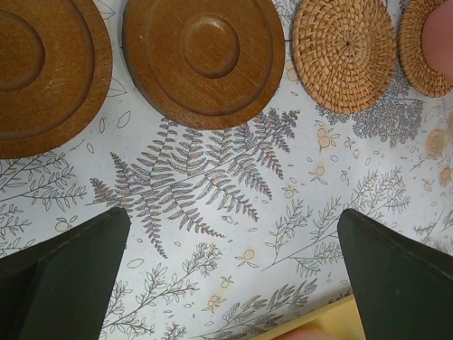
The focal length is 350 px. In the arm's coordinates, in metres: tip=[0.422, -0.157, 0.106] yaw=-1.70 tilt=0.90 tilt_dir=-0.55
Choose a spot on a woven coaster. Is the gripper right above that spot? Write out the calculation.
Woven coaster: at (344, 33)
Spot straight below the gripper: (168, 189)
Error right in the picture ~ 0.137 m
Error up in the picture ~ 0.118 m
Picture right, in the arm's axes = (cos(yaw), sin(yaw)) = (cos(-1.70), sin(-1.70)) = (-0.129, -0.992)
Picture up, in the arm's axes = (-sin(yaw), cos(yaw)) = (0.992, -0.129)
Move = error right * picture right + error up * picture up = 0.137 * (-0.129, -0.992) + 0.118 * (0.992, -0.129) = (0.099, -0.151) m
Goal = tip + move = (0.422, -0.157) + (0.099, -0.151) = (0.521, -0.308) m
Distance to move = sqrt(0.099**2 + (-0.151)**2) = 0.181 m
Lined up (within 0.02 m)? 0.181 >= 0.02, so no
